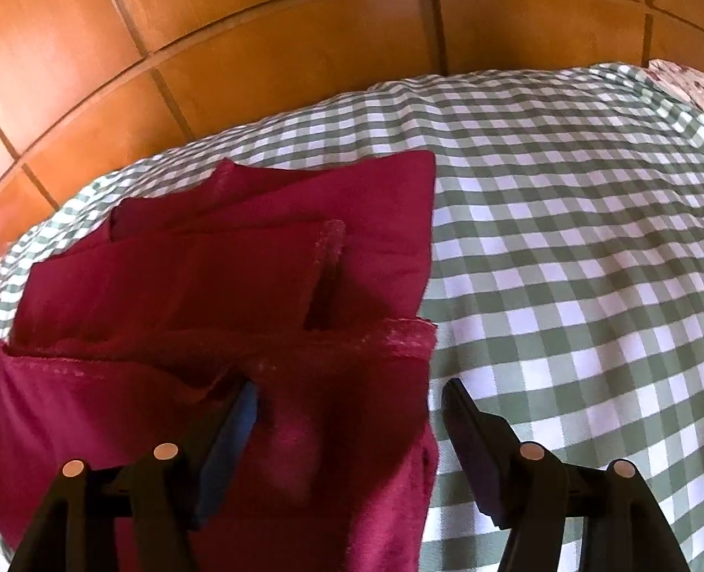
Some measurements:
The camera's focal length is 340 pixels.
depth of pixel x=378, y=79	41.7 cm
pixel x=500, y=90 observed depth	30.5 cm
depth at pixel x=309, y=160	28.0 cm
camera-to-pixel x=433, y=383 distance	14.8 cm
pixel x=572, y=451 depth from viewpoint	11.2 cm
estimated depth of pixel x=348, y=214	19.7 cm
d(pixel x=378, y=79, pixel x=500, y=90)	18.4 cm
